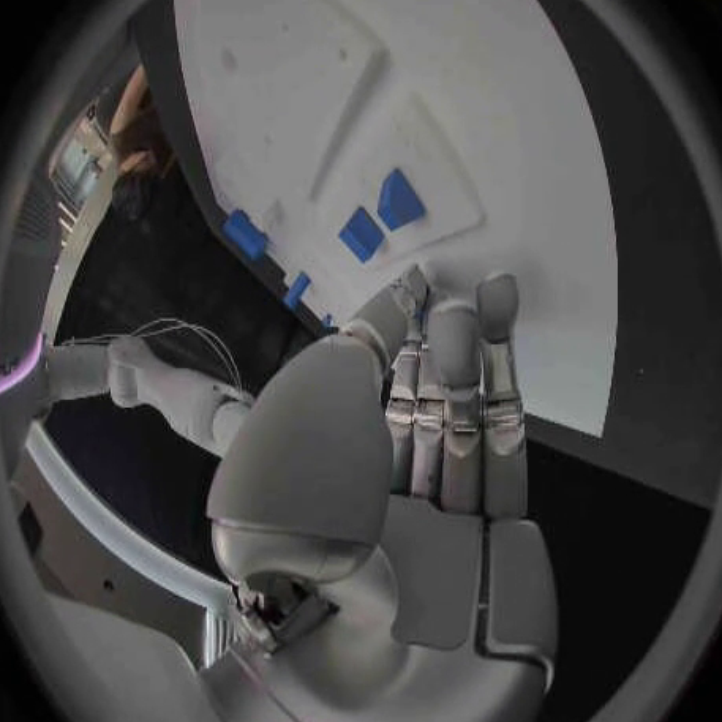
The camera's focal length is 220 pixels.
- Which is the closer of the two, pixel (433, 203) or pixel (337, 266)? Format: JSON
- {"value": "pixel (433, 203)"}
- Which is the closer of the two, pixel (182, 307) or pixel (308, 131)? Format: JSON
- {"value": "pixel (308, 131)"}
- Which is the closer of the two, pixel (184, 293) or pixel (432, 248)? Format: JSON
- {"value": "pixel (432, 248)"}
